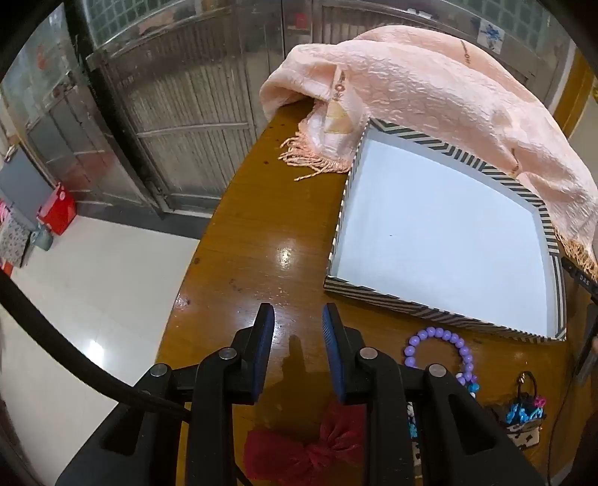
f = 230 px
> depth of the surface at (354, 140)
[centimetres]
25.4 centimetres
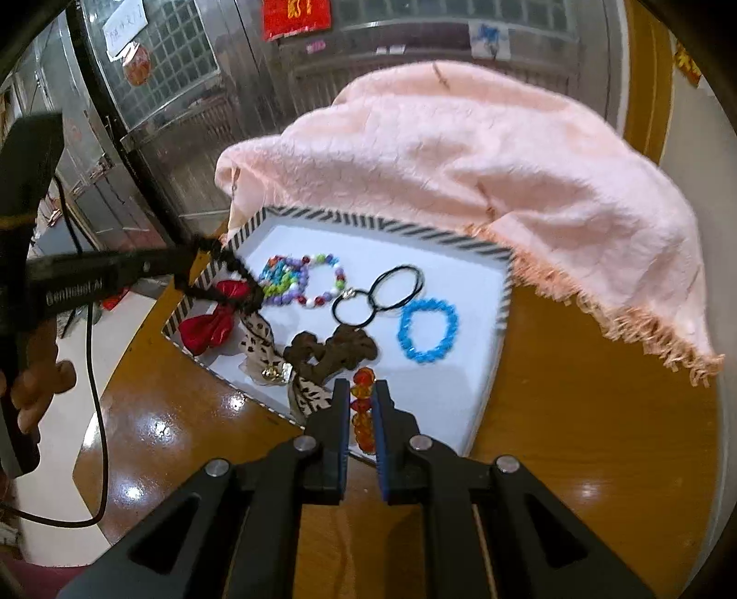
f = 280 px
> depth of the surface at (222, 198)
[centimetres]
92.3 centimetres
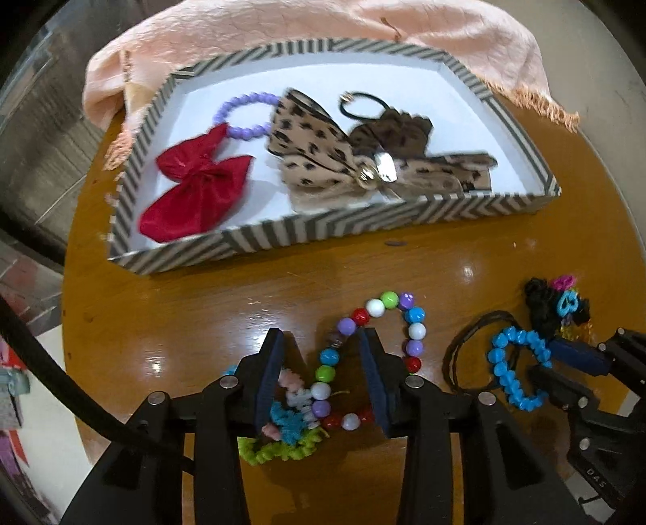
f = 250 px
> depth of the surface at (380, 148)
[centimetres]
14.4 centimetres
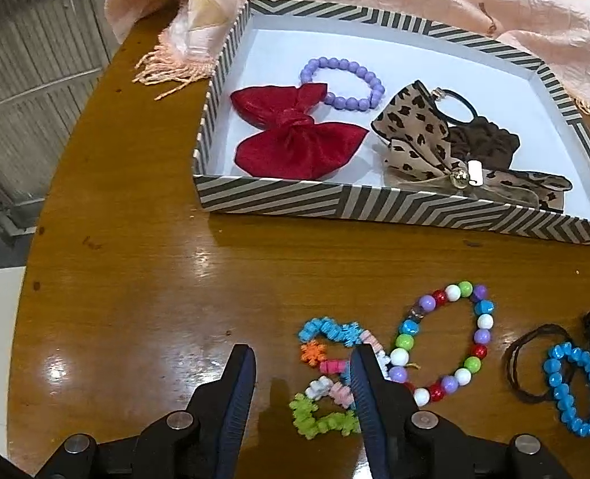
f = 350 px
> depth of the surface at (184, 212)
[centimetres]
20.9 centimetres
